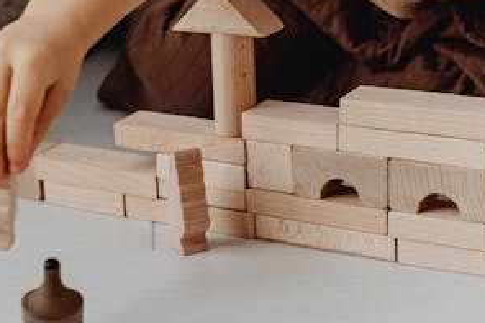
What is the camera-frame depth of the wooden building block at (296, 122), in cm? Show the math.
Opposite edges: (242, 119), (338, 128)
Actual span parallel to the image plane ≈ 7.7 cm
Apparent span = sqrt((338 - 242)^2 + (128 - 119)^2) = 96 px
Focal length ≈ 1390 px
Distance = focal length * actual span / apparent span = 1390 * 7.7 / 96 = 111.5 cm
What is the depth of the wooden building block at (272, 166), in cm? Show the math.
Opposite edges: (270, 142), (270, 190)
Actual span parallel to the image plane ≈ 3.9 cm
Apparent span = 190 - 142 = 48 px
Distance = focal length * actual span / apparent span = 1390 * 3.9 / 48 = 112.9 cm
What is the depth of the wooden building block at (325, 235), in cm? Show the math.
Opposite edges: (254, 226), (396, 250)
Actual span parallel to the image plane ≈ 11.6 cm
Apparent span = sqrt((396 - 254)^2 + (250 - 226)^2) = 144 px
Distance = focal length * actual span / apparent span = 1390 * 11.6 / 144 = 112.0 cm
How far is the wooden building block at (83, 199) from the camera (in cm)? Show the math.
Opposite edges: (42, 192), (125, 205)
Actual span parallel to the image plane ≈ 7.3 cm
Apparent span = sqrt((125 - 42)^2 + (205 - 192)^2) = 84 px
Distance = focal length * actual span / apparent span = 1390 * 7.3 / 84 = 120.8 cm
